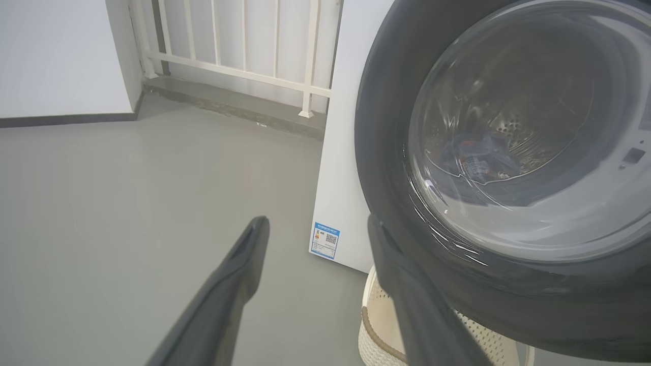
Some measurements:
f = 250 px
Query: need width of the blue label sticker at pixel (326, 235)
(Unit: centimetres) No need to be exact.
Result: 6 cm wide.
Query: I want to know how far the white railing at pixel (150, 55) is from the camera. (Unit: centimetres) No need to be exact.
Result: Around 130 cm.
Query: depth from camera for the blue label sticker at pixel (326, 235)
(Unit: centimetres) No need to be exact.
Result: Roughly 62 cm.
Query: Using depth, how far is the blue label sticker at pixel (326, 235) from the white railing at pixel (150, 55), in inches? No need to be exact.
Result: They're about 55 in apart.
